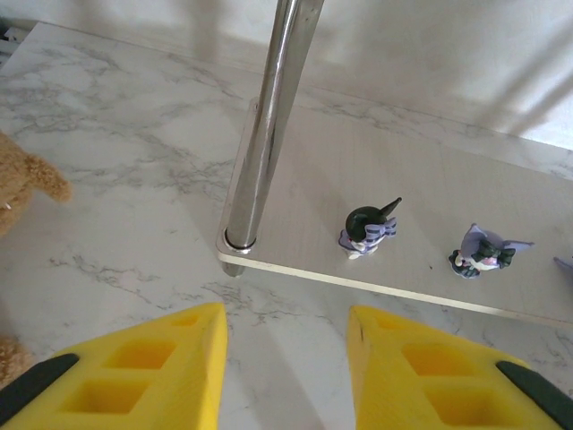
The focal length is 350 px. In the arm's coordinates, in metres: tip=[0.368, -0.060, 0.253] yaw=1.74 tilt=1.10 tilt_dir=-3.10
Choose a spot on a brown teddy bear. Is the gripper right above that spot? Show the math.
Brown teddy bear: pixel (22, 179)
Going straight down, the gripper lands at: (219, 398)
Offset right in the picture ≈ -0.185 m
Offset up in the picture ≈ 0.151 m
Picture right, in the arm's axes = (cos(yaw), sin(yaw)) = (cos(1.74), sin(1.74)) = (-0.168, 0.986)
Picture up, in the arm's axes = (-sin(yaw), cos(yaw)) = (-0.986, -0.168)
Move = offset right × picture right + offset up × picture up = -0.185 × (-0.168, 0.986) + 0.151 × (-0.986, -0.168) = (-0.118, -0.208) m
Target = tip + move = (0.368, -0.060) + (-0.118, -0.208) = (0.250, -0.268) m
Distance to move = √((-0.118)² + (-0.208)²) = 0.239 m
Lined up (within 0.02 m)? 0.239 ≥ 0.02, so no
